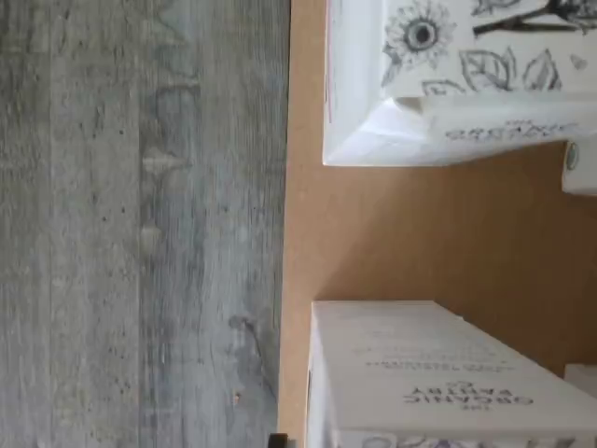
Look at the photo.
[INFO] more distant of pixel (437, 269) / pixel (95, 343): pixel (95, 343)
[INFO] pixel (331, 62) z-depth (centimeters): 21.7
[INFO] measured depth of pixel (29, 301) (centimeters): 35.7
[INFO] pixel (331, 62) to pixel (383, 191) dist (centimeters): 9.5
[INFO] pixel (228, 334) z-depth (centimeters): 36.7
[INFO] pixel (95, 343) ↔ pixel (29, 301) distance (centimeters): 4.9
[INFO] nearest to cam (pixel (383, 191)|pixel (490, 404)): pixel (490, 404)
